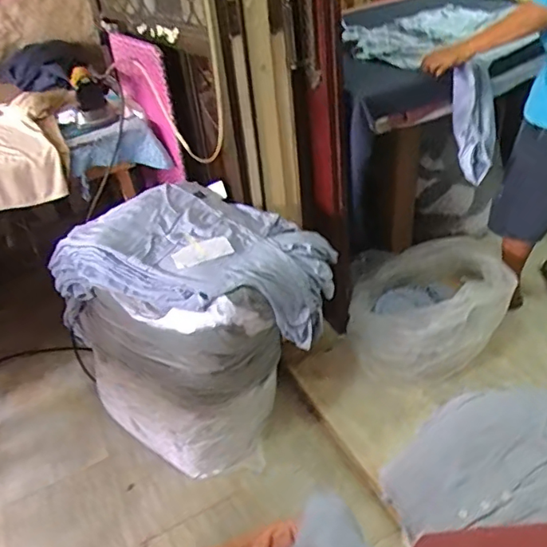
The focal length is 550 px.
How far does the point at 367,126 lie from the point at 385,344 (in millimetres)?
630

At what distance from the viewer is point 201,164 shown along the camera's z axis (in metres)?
1.452

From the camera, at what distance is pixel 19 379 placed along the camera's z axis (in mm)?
1910

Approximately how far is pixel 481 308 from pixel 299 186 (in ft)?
2.032

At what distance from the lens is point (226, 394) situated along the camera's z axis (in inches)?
56.55

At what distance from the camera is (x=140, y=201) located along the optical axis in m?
1.404

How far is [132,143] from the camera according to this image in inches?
58.13

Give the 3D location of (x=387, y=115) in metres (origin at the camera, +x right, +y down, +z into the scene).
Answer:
(0.297, -0.411, 1.421)

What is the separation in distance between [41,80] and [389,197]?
49.45 inches

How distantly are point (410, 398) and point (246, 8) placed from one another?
112.3 cm

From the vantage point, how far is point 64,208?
1751 millimetres

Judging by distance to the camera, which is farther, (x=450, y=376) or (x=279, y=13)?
(x=450, y=376)

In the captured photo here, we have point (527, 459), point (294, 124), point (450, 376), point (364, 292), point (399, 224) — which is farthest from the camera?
point (399, 224)

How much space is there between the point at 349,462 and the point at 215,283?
71.9cm

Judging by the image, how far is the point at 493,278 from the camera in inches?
67.84

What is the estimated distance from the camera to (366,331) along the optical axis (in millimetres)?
1716

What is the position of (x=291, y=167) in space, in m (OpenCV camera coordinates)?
(0.049, -0.290, 1.500)

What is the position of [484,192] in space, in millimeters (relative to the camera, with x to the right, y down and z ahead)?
(769, -295, 1994)

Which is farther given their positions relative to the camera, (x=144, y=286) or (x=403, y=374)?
(x=403, y=374)

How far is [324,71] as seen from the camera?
4.395 feet

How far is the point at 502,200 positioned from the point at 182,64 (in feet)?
3.283

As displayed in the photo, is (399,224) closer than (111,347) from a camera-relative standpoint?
No

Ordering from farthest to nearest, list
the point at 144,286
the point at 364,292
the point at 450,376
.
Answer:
the point at 364,292
the point at 450,376
the point at 144,286
